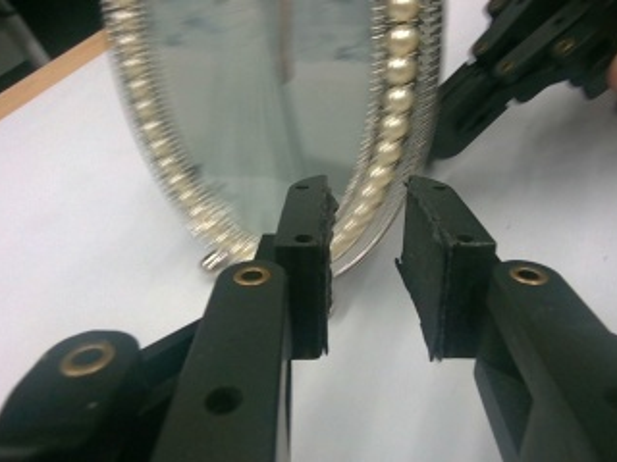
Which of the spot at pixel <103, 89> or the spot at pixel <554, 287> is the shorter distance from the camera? the spot at pixel <554, 287>
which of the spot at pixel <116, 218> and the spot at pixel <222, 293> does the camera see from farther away the spot at pixel <116, 218>
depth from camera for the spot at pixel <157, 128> 191 millimeters
